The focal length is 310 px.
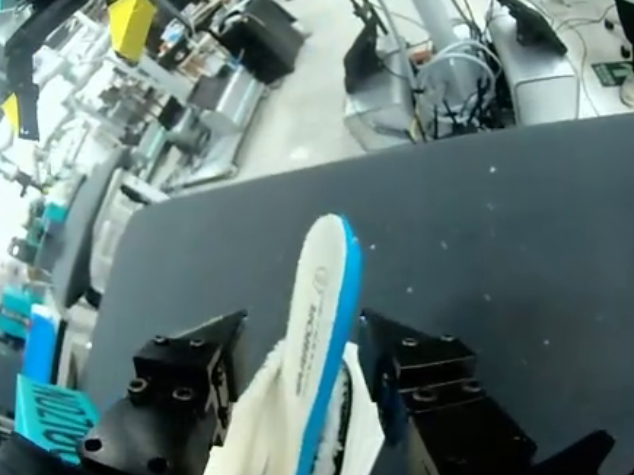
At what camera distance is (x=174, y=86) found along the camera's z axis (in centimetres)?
176.4

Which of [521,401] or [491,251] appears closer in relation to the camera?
[521,401]

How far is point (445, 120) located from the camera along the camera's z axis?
90.2 centimetres

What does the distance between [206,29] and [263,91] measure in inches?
24.40

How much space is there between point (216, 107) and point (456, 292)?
6.213ft

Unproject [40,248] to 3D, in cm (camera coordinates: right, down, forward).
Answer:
(-171.6, 12.5, 134.4)

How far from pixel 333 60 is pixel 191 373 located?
2.01 m

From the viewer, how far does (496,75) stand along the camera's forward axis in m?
0.75

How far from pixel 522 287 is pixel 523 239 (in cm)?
3.0

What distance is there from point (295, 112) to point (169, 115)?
3.554ft

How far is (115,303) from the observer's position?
0.48 meters

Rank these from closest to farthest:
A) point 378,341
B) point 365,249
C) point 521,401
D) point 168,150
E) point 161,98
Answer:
point 378,341 < point 521,401 < point 365,249 < point 168,150 < point 161,98

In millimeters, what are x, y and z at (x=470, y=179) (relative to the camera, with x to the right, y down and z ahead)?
(109, -38, 197)

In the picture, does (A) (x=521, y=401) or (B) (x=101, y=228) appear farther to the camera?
(B) (x=101, y=228)

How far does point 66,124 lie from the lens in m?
1.37

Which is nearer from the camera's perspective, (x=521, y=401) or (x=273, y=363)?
(x=521, y=401)

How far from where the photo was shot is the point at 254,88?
1.93 meters

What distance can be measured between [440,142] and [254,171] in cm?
158.2

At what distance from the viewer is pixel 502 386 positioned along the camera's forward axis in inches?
5.43

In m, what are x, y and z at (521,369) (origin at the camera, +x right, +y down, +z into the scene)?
(0.115, 0.078, 0.135)

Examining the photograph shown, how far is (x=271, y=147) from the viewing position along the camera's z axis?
5.563ft

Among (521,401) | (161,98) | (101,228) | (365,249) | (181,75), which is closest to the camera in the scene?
(521,401)

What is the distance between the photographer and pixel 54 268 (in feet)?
4.08
